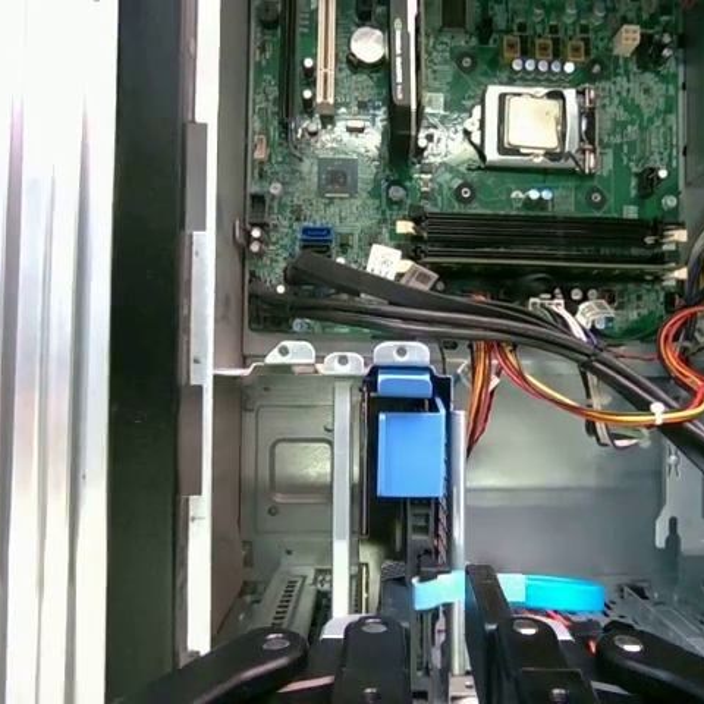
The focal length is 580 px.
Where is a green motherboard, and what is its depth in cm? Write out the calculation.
Location: (324, 169)
Edges: (248, 143), (679, 143)
Size in pixels = 679 - 248 = 431 px
Physical size: about 24.6 cm
Distance from the camera = focal length * physical size / size in pixels = 580 * 24.6 / 431 = 33.1 cm
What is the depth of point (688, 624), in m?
0.302
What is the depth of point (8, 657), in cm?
32.3
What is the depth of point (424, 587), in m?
0.168
